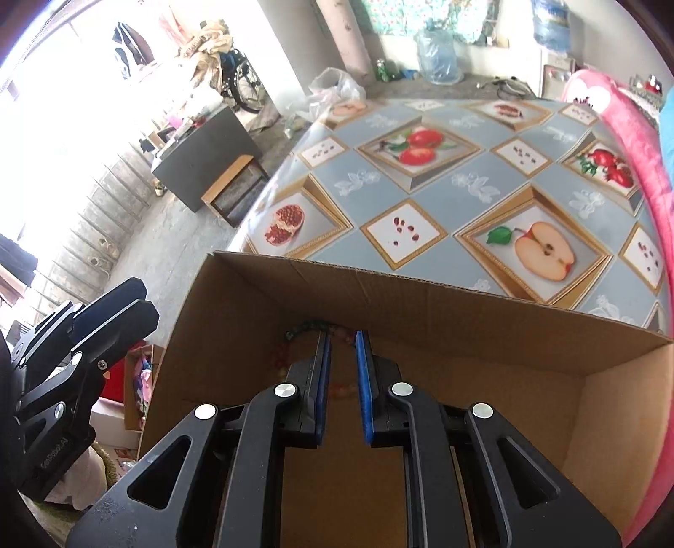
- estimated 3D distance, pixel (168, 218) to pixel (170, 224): 0.4ft.
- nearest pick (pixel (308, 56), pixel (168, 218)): Pixel (308, 56).
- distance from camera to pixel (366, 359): 0.3ft.
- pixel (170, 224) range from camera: 4.5ft.
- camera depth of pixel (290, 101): 4.6ft.
